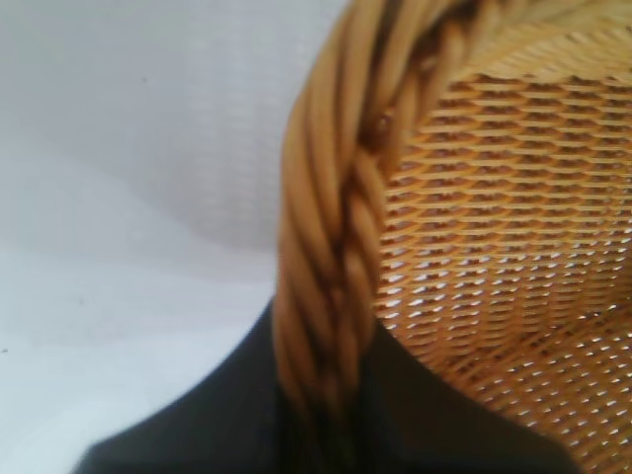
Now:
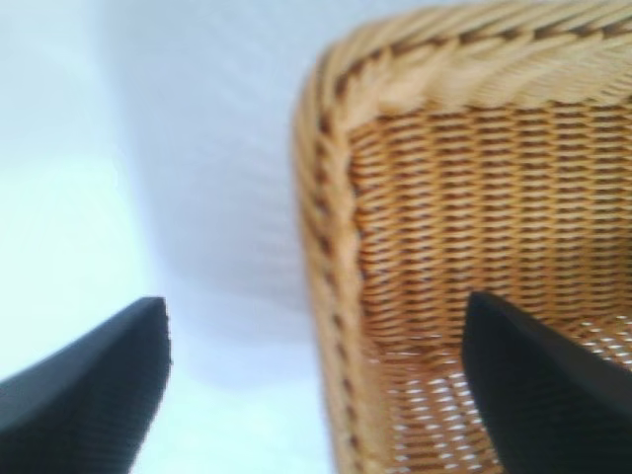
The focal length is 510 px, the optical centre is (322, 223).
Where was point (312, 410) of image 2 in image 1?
hidden
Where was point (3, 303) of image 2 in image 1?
out of view
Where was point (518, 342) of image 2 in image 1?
on the gripper
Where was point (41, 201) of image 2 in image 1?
out of view
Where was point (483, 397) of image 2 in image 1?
on the gripper
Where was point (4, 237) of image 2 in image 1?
out of view
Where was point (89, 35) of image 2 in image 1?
out of view
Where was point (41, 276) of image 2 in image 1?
out of view
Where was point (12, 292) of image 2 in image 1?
out of view
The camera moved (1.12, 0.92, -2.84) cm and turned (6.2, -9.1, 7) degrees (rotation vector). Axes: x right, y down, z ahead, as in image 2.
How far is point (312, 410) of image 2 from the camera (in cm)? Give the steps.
Same point in image 1: hidden, so can't triangulate
Estimated depth ~ 27.2 cm
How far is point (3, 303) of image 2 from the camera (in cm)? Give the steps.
Same point in image 1: out of view, so can't triangulate
Estimated depth ~ 23.1 cm
